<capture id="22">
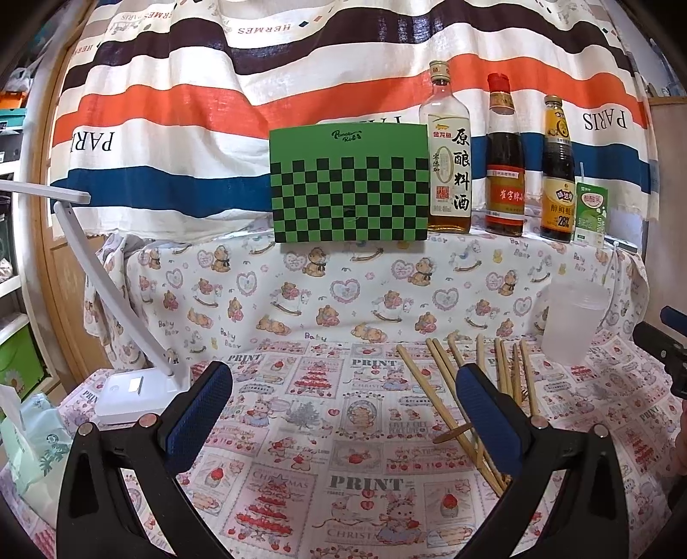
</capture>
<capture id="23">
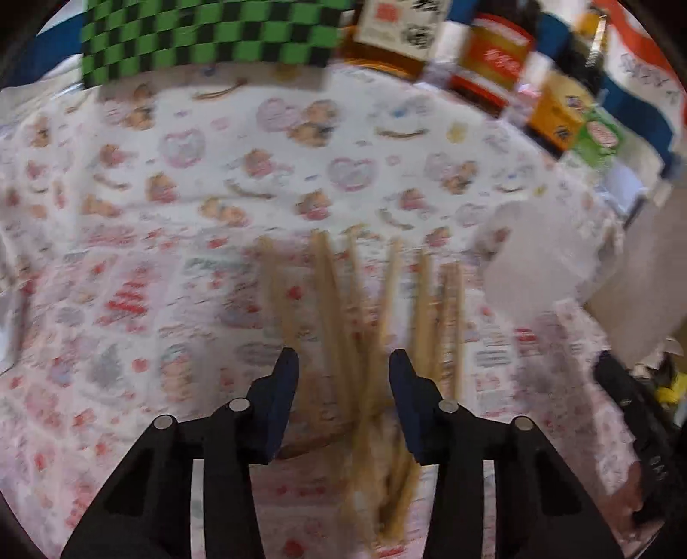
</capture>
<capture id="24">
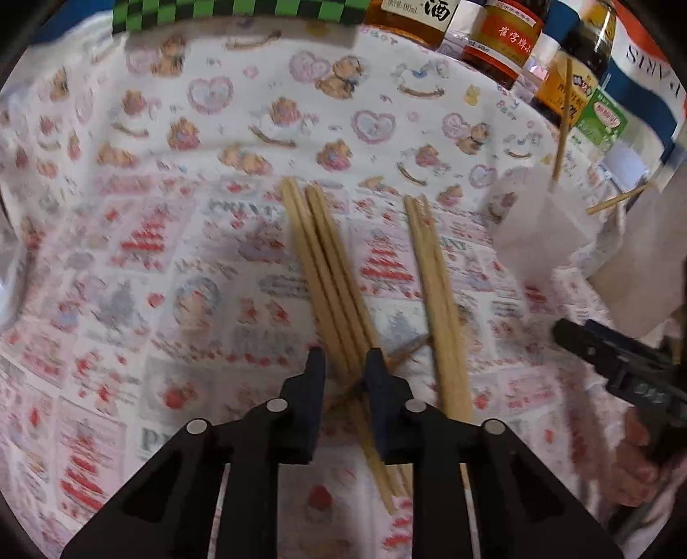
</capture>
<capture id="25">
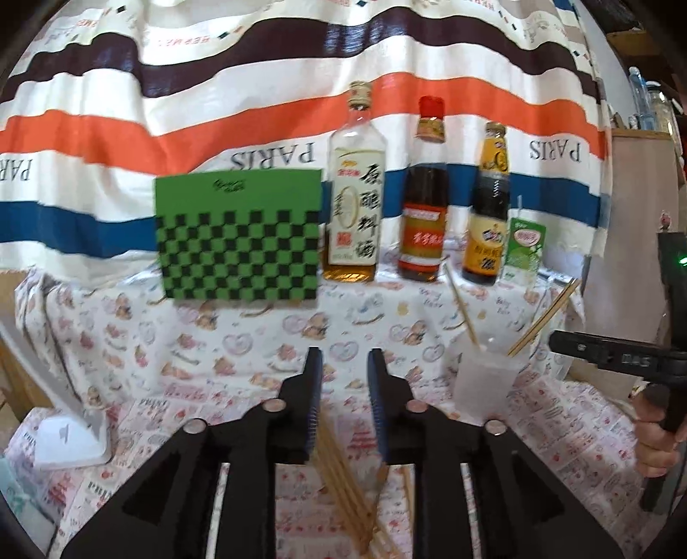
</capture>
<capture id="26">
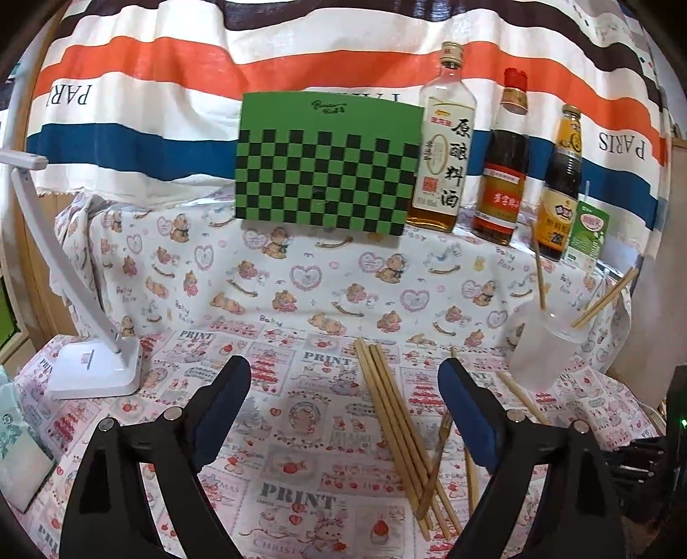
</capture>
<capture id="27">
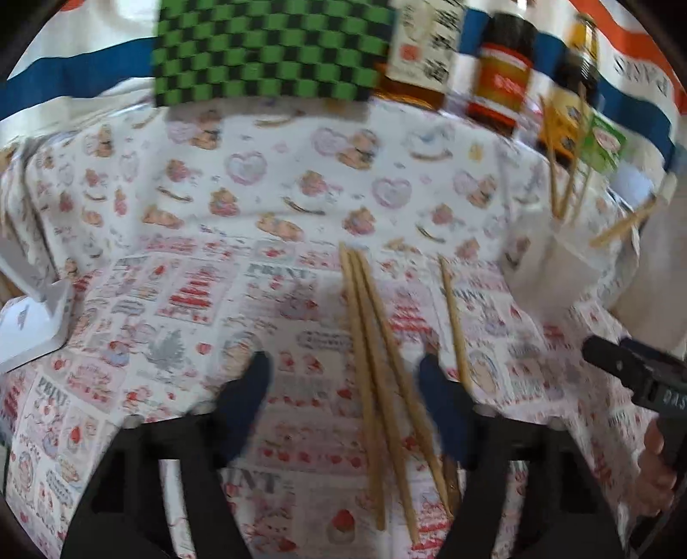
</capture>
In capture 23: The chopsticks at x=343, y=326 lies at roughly 0.179 meters from the camera.
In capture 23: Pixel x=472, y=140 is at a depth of 0.169 meters.
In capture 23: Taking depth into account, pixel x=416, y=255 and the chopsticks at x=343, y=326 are 0.115 meters apart.
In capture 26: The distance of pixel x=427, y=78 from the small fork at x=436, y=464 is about 0.456 meters.
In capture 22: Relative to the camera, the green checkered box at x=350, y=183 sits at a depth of 0.262 meters.
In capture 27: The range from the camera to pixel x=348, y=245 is 0.264 meters.
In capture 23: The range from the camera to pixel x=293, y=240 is 0.221 meters.
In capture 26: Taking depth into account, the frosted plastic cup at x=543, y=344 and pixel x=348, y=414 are 0.234 meters apart.
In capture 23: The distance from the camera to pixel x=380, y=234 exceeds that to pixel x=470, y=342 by 0.051 meters.
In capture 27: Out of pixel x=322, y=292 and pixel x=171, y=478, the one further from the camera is pixel x=322, y=292.
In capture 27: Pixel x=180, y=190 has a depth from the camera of 0.204 meters.
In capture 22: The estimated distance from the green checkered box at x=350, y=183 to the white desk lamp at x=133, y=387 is 0.335 meters.
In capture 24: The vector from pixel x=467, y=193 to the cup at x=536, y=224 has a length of 0.086 meters.
